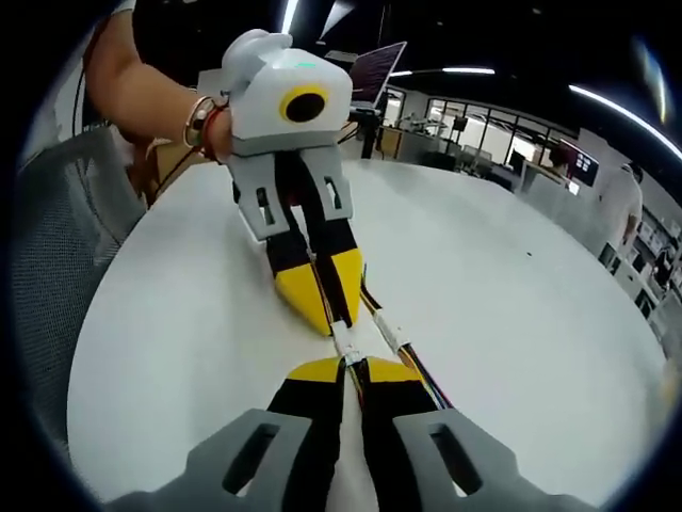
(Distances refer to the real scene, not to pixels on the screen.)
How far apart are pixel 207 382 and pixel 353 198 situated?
312 millimetres

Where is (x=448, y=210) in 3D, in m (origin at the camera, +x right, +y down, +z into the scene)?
(0.182, -0.088, 0.379)

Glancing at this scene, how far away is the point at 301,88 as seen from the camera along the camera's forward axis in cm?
9.2

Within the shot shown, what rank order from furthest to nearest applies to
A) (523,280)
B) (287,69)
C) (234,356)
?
(523,280) > (234,356) > (287,69)

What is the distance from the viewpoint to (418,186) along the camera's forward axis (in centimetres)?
47.9

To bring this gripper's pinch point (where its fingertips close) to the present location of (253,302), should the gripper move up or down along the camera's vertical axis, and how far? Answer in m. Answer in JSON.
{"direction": "up", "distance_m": 0.023}

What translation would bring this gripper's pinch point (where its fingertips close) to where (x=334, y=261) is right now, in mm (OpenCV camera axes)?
(-20, -53, 11)

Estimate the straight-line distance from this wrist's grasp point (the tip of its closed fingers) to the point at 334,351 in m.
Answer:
0.022

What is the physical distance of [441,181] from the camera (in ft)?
1.892

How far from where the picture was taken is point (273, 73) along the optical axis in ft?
0.270

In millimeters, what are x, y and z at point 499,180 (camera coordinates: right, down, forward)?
(2976, -1545, 3535)

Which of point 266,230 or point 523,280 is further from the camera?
point 523,280

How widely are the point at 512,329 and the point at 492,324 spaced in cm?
2.4

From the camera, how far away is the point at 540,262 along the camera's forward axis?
11.33 inches

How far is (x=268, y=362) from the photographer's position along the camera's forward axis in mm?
119

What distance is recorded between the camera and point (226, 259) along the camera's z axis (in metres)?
0.187

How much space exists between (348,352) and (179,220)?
0.266 metres

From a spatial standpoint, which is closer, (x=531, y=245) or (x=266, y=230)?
(x=266, y=230)

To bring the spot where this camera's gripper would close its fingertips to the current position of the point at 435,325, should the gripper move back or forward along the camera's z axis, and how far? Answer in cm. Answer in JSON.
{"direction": "forward", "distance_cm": 3.3}

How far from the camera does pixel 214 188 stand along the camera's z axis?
0.325m

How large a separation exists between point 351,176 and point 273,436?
465 mm

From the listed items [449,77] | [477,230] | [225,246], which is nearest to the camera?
[225,246]

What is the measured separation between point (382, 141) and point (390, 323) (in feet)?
15.870

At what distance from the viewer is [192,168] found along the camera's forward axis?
42.5cm

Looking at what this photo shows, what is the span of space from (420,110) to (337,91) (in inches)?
247.39

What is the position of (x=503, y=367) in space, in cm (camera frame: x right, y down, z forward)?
(12.1, 8.5, 13.0)

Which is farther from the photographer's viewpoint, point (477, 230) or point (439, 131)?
point (439, 131)
